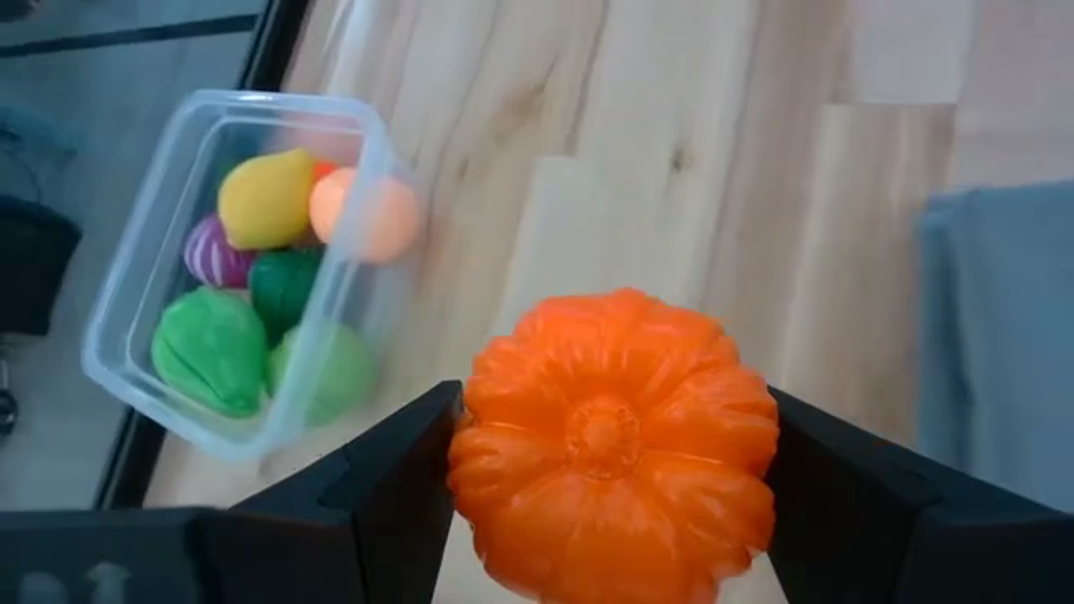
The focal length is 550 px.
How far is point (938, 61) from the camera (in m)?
0.211
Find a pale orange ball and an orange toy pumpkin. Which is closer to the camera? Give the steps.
Pale orange ball: at (390, 212), depth ≈ 26.9 cm
Orange toy pumpkin: at (613, 445), depth ≈ 7.4 cm
Comparison: 7.4 < 26.9
Closer to the camera: orange toy pumpkin
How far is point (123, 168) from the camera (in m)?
2.170
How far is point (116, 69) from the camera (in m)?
2.386
